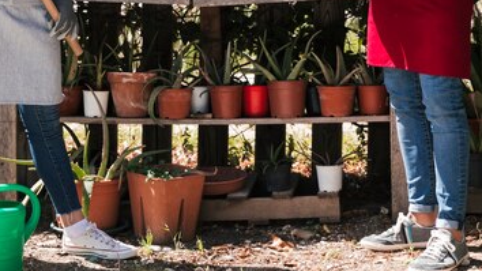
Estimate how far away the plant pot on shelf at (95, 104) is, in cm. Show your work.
Opposite edges: (95, 90), (95, 118)
Actual size ≈ 11.1 cm
Size in pixels = 118 − 90 = 28 px
Focal length ≈ 1290 px
Depth = focal length × actual size / size in pixels = 1290 × 11.1 / 28 = 511.4 cm
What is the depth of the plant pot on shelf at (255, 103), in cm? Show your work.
Opposite edges: (255, 84), (255, 117)
Actual size ≈ 13.2 cm
Size in pixels = 117 − 84 = 33 px
Depth = focal length × actual size / size in pixels = 1290 × 13.2 / 33 = 516.0 cm
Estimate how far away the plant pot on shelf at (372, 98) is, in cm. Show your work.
Opposite edges: (372, 84), (372, 115)
Actual size ≈ 12.3 cm
Size in pixels = 115 − 84 = 31 px
Depth = focal length × actual size / size in pixels = 1290 × 12.3 / 31 = 511.8 cm
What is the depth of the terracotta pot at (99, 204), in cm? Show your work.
Opposite edges: (104, 179), (104, 230)
Actual size ≈ 19.5 cm
Size in pixels = 230 − 179 = 51 px
Depth = focal length × actual size / size in pixels = 1290 × 19.5 / 51 = 493.2 cm
